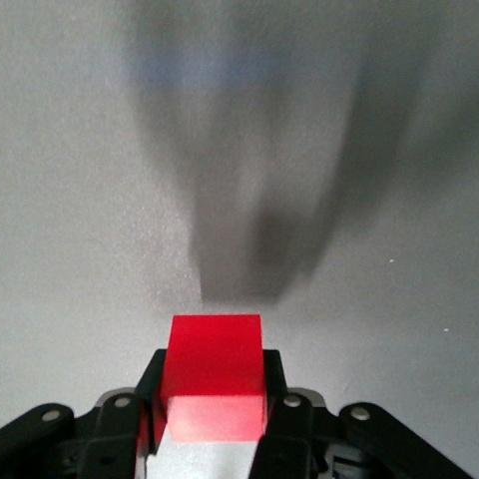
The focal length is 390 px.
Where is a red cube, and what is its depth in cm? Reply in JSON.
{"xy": [213, 386], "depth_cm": 12.4}
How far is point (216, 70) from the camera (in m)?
0.117
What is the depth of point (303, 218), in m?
0.148
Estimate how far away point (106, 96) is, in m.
0.124
